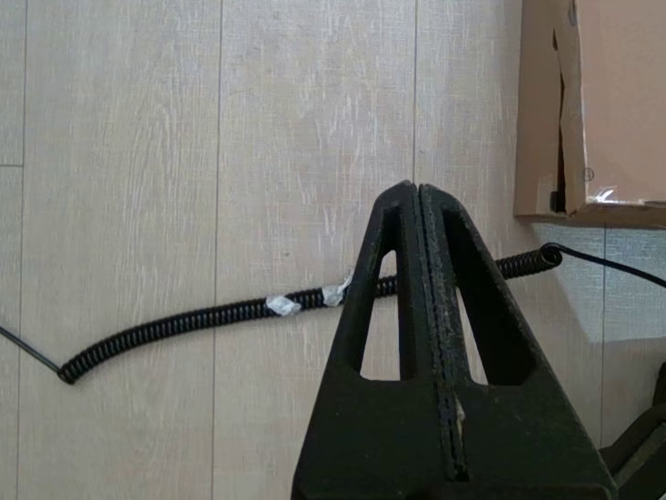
distance camera to the point at (x=34, y=281):
671 millimetres
camera range to the point at (x=232, y=136):
656 millimetres
measured depth of the point at (x=648, y=192):
438 millimetres
the point at (x=263, y=73) depth estimate:
651 millimetres
the point at (x=227, y=129) camera distance:
656 millimetres
the point at (x=177, y=27) camera depth:
650 millimetres
the point at (x=314, y=344) observed depth:
662 millimetres
